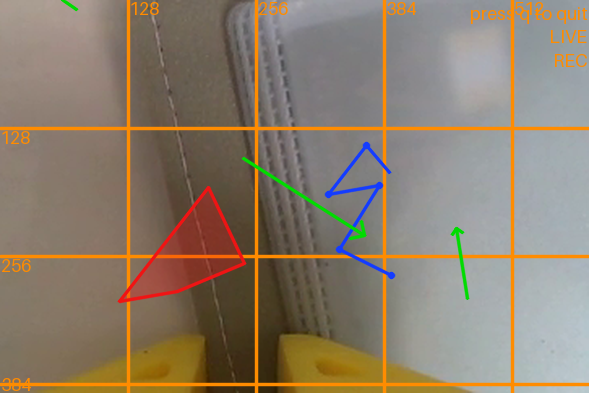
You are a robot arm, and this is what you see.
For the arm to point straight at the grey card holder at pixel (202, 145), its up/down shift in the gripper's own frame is 31 mm up.
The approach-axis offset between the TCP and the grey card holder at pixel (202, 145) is 11 mm.
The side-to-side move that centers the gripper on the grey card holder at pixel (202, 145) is 6 mm left.
